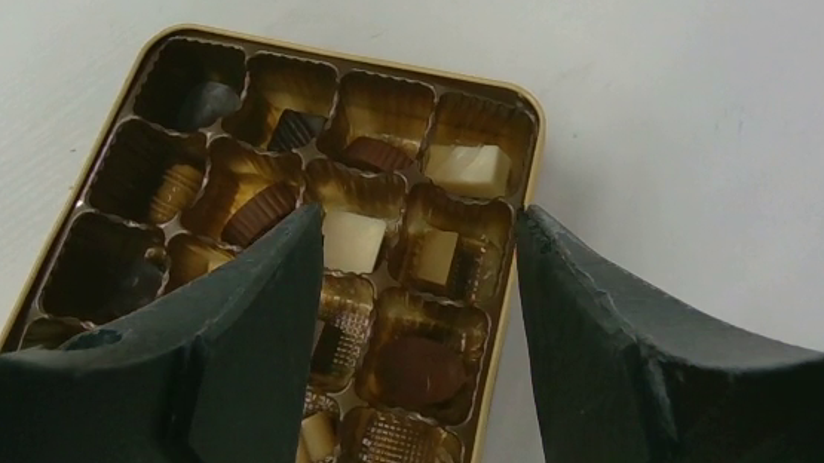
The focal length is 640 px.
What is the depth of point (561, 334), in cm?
9.9
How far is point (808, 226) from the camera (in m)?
0.289
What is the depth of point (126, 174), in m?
0.273
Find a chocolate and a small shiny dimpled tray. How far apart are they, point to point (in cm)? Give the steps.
Chocolate: pixel (272, 202), depth: about 27.2 cm
Small shiny dimpled tray: pixel (263, 126), depth: about 29.3 cm
Difference in the image plane: about 3.4 cm
Depth difference = 29.3 - 27.2 = 2.1 cm
Distance = sqrt(difference in the image plane^2 + depth difference^2) = sqrt(3.4^2 + 2.1^2) = 4.0 cm
